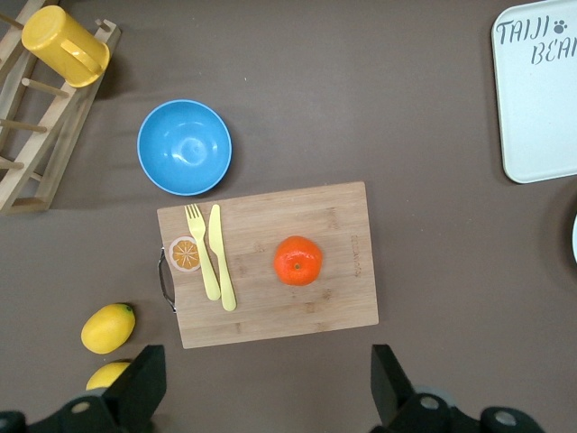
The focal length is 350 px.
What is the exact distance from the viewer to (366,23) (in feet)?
1.721

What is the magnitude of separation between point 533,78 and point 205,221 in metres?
0.554

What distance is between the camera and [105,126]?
54.1 centimetres

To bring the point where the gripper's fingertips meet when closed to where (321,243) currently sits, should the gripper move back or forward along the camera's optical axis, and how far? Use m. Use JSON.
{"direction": "forward", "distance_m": 0.390}

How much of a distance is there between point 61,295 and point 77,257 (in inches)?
2.81

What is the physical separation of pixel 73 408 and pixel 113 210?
0.512 m

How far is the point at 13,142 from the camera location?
0.543 metres

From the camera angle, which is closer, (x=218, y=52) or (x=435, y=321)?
(x=218, y=52)

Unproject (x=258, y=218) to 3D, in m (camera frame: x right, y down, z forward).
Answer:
(-0.052, -0.002, 0.549)

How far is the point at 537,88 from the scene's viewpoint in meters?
0.537

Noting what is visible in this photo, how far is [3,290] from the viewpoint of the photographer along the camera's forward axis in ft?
1.879

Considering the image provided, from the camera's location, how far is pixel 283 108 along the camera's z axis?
1.772 feet

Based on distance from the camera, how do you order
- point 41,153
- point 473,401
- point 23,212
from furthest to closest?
point 473,401 → point 23,212 → point 41,153

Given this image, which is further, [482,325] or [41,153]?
[482,325]

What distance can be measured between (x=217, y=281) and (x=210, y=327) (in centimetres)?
8.1

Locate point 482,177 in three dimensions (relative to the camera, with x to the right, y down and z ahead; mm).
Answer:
(307, -69, 556)

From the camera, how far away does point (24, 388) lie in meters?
0.595

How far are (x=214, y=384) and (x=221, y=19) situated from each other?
1.937 feet

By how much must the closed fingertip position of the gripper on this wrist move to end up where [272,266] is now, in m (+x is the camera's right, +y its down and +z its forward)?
(-0.020, 0.012, 0.396)

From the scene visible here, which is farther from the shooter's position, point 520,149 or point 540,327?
point 540,327

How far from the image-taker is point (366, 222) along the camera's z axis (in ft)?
1.806

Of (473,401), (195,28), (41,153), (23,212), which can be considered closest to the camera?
(41,153)

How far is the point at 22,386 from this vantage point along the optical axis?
0.594m

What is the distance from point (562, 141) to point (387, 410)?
61.0 centimetres

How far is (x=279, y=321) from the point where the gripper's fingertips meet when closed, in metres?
0.422

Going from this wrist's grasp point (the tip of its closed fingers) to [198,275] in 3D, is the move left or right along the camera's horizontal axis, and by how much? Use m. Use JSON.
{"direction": "left", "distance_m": 0.138}

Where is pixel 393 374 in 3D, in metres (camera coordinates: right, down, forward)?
(0.036, 0.054, 0.122)
